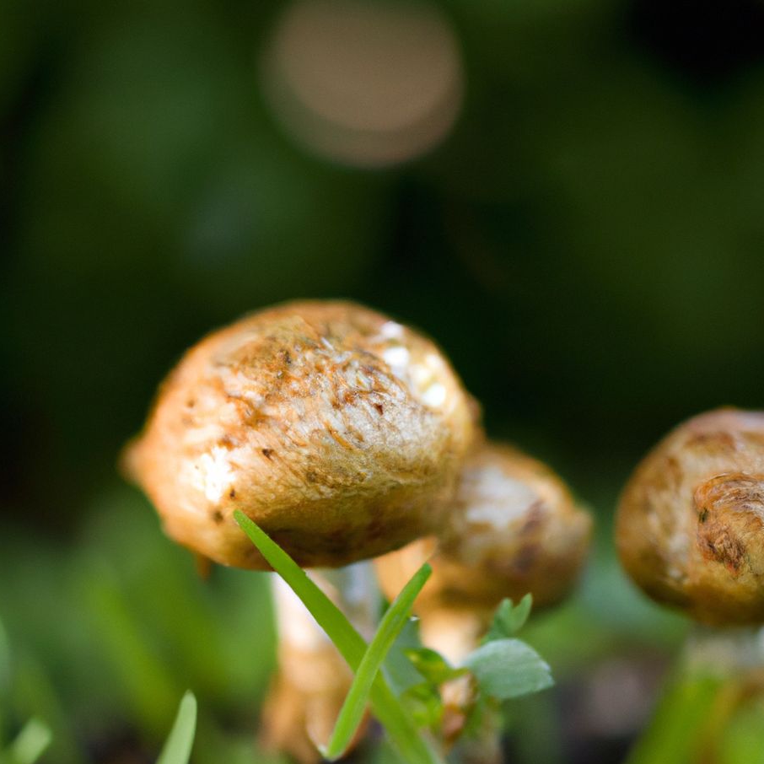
length estimate for the mushroom seen at column 307, row 454: 4.7 centimetres
the mushroom seen at column 307, row 454 est. width: 3.3 centimetres
the mushroom seen at column 307, row 454 → the green leaf seen at column 353, row 658 length: 2.2 centimetres
camera depth of the mushroom seen at column 307, row 454: 15.5 centimetres
